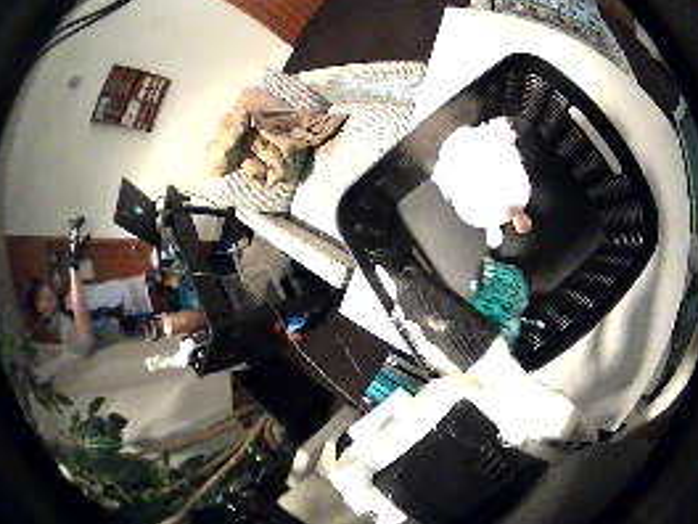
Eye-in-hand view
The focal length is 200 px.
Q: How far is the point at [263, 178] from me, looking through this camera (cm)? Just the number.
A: 72.1
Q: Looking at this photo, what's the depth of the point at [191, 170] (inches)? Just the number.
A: 59.9
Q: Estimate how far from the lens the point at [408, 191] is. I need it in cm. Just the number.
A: 31.9
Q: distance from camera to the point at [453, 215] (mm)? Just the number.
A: 291
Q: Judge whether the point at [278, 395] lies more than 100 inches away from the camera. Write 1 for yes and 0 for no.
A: 0
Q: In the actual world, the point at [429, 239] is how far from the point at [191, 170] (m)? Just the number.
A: 2.266
